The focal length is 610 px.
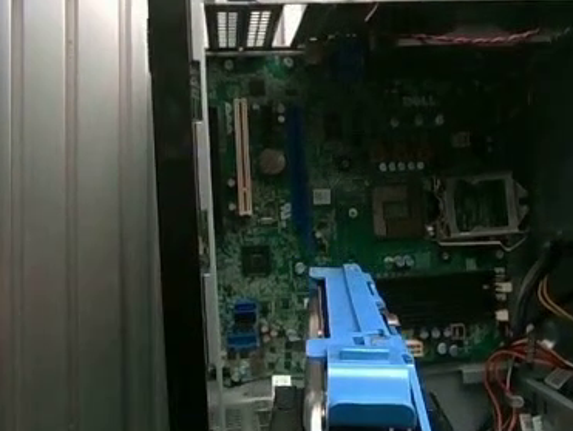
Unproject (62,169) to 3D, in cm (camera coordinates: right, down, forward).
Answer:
(-16.8, -3.5, 46.3)

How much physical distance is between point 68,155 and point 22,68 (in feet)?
0.243

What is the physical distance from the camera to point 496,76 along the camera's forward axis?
46.9cm

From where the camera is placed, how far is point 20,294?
0.463m

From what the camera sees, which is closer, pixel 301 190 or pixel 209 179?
pixel 209 179

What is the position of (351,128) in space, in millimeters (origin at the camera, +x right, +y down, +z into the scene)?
(50, -67, 465)

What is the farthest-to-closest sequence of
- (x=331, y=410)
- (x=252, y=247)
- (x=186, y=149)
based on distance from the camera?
1. (x=252, y=247)
2. (x=186, y=149)
3. (x=331, y=410)

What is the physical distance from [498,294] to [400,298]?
0.075 metres

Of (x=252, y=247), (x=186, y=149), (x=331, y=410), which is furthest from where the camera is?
(x=252, y=247)

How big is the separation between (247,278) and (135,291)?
0.087m

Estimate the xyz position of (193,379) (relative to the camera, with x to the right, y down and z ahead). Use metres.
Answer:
(-0.044, 0.078, 0.301)

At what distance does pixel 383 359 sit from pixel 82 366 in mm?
378

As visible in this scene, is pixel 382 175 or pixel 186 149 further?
pixel 382 175

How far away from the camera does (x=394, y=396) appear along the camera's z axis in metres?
0.123

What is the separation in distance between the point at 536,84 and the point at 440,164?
91 millimetres

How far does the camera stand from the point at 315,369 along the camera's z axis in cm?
14.9

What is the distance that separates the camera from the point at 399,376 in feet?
0.428

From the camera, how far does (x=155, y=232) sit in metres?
0.470

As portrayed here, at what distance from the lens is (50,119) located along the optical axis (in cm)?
46.1

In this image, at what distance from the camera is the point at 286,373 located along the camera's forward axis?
1.512 feet

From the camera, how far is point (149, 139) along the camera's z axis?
46.8cm

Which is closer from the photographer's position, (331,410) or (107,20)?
(331,410)

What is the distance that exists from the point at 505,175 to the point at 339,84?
0.144m
